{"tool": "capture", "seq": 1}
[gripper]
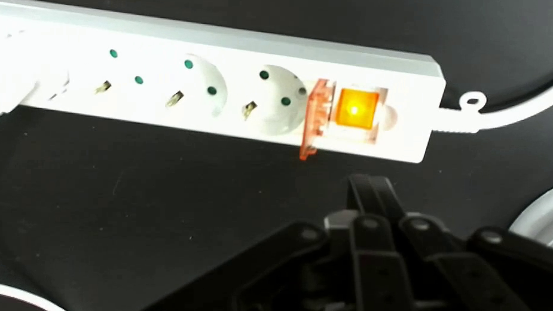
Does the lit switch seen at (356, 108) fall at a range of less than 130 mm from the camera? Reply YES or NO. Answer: NO
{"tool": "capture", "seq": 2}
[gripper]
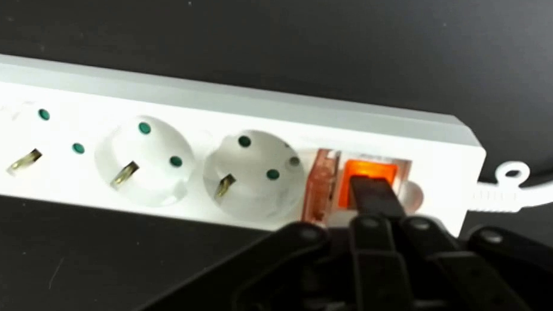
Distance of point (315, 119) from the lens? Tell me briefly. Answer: The distance between the lens and point (315, 119) is 168 mm.
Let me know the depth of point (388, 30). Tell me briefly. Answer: The distance from the camera to point (388, 30) is 181 mm.
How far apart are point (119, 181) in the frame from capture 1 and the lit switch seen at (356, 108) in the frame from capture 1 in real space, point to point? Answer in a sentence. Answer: The Euclidean distance from point (119, 181) in the frame from capture 1 to the lit switch seen at (356, 108) in the frame from capture 1 measures 184 mm.
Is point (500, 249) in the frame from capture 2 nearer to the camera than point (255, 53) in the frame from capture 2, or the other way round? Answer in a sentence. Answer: Between point (255, 53) in the frame from capture 2 and point (500, 249) in the frame from capture 2, the one more in the foreground is point (500, 249) in the frame from capture 2.
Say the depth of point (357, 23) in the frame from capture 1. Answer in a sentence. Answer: Point (357, 23) in the frame from capture 1 lies at roughly 240 mm from the camera.
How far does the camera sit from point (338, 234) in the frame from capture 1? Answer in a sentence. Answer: In camera coordinates, point (338, 234) in the frame from capture 1 has a depth of 130 mm.
